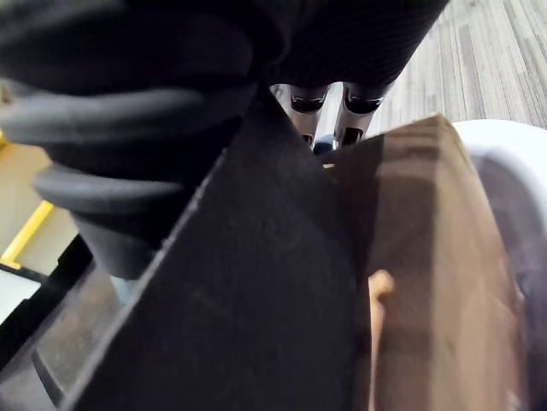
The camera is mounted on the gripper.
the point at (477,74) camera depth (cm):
73.8
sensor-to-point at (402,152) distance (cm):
8.7
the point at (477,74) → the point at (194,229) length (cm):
100.1
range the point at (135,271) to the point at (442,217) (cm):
9.4
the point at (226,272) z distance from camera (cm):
6.3
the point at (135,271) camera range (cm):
7.8
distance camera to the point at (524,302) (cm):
12.0
